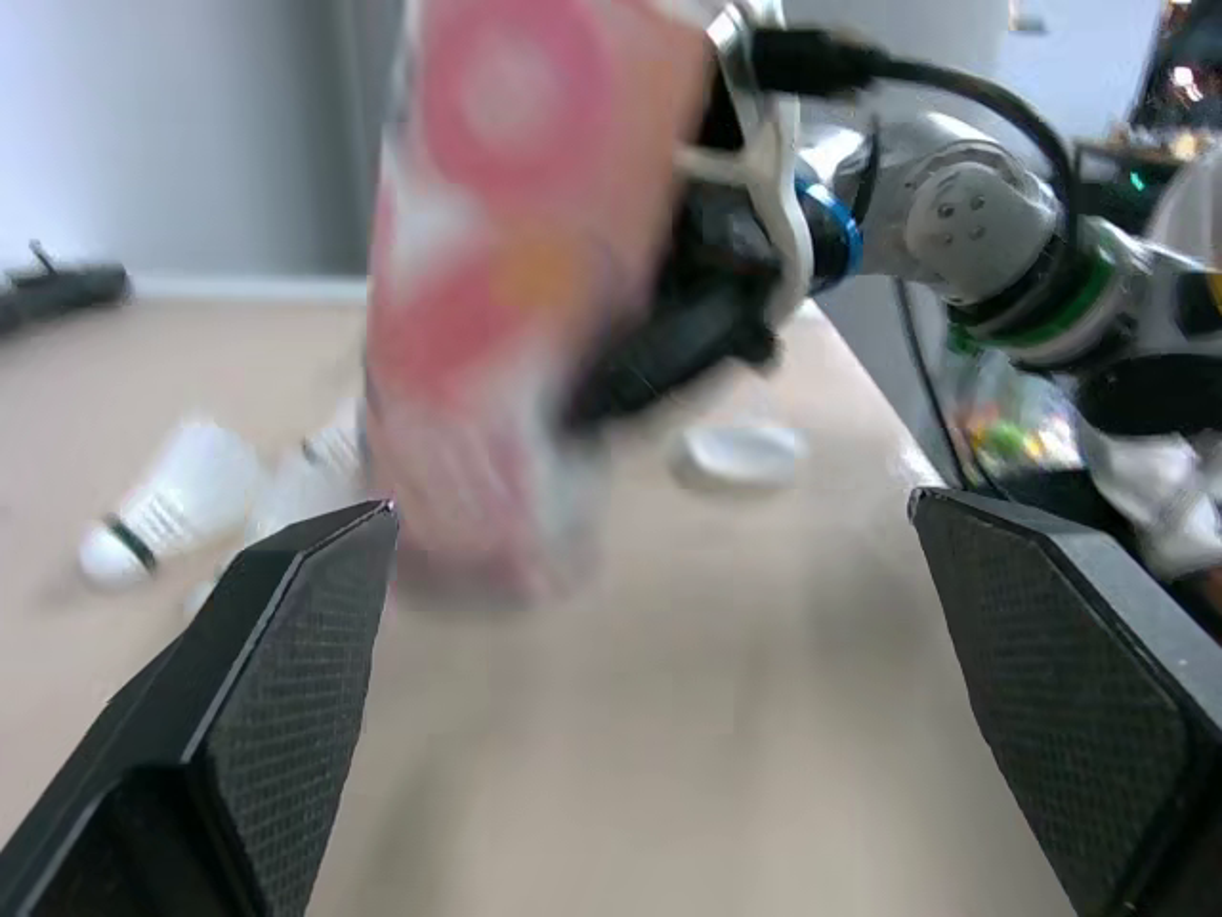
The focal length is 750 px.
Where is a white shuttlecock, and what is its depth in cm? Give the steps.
Pixel: (197, 491)
Endpoints: (111, 587), (241, 439)
Span in pixels = sqrt((241 - 111)^2 + (587 - 439)^2) = 197 px
Actual span ≈ 8.8 cm
Depth = focal length * actual span / span in pixels = 750 * 8.8 / 197 = 33.5 cm
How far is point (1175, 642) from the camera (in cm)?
6.2
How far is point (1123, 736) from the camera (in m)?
0.062
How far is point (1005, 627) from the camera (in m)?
0.080
